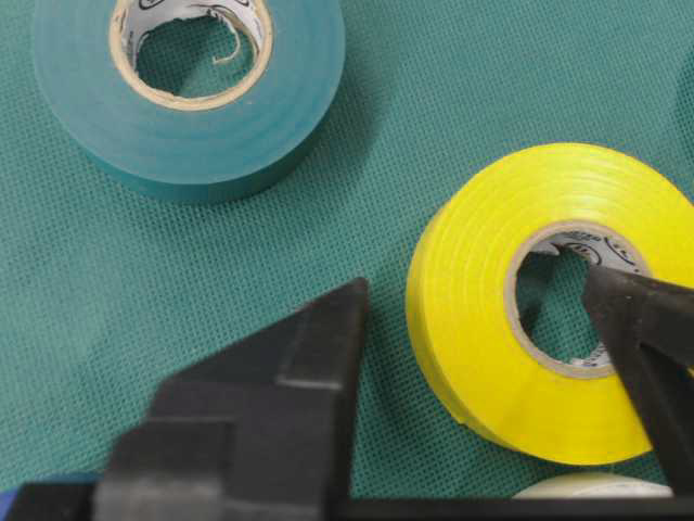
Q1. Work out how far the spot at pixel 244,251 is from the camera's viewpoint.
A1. 6.8 inches

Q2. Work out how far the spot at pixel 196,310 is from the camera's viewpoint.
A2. 6.7 inches

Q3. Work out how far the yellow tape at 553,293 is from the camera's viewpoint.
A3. 7.2 inches

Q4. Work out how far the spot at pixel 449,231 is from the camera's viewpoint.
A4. 6.2 inches

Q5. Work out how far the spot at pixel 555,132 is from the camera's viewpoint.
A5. 7.4 inches

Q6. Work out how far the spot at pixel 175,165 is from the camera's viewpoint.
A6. 6.1 inches

